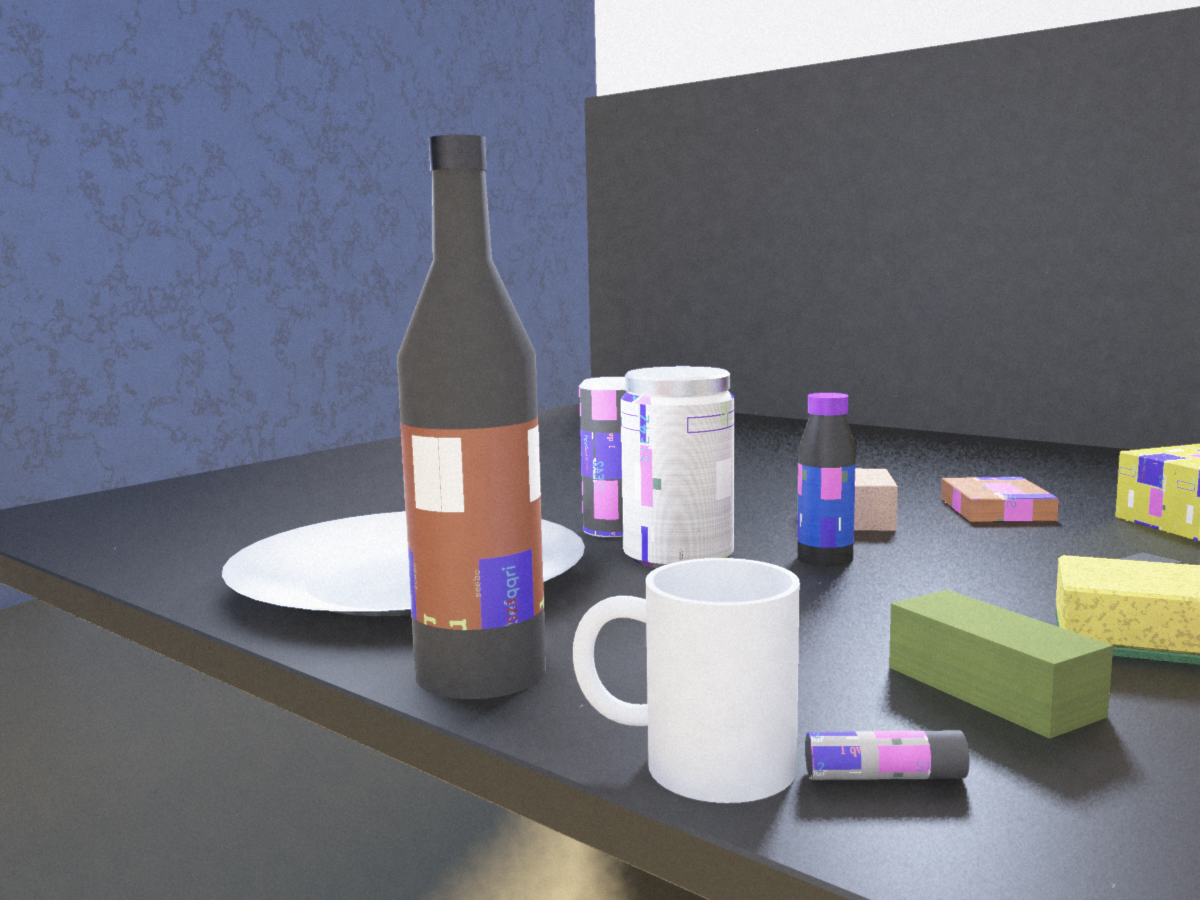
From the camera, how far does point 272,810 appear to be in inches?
65.20

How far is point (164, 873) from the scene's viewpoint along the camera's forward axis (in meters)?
1.491

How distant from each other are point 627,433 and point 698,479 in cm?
6.6

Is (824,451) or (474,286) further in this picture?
(824,451)

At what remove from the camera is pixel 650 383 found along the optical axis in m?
0.779

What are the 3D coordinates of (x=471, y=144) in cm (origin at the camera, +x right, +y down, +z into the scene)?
(-6.7, -15.9, 54.5)

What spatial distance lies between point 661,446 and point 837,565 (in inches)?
6.50

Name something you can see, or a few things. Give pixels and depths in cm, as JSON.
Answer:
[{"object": "jar", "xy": [677, 465], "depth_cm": 78.0}, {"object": "battery", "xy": [886, 755], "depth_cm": 46.7}]

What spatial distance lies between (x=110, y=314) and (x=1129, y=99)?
8.532 feet

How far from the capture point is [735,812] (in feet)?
1.480

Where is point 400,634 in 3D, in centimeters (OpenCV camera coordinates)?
(-12.9, 11.9, 67.5)

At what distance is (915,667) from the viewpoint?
586 millimetres

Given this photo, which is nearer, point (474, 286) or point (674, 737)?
point (674, 737)

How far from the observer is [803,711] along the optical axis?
549 mm

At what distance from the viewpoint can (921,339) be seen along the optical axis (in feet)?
4.516

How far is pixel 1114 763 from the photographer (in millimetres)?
486

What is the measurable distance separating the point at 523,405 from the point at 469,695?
162 mm

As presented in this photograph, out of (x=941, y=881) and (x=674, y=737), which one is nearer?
(x=941, y=881)
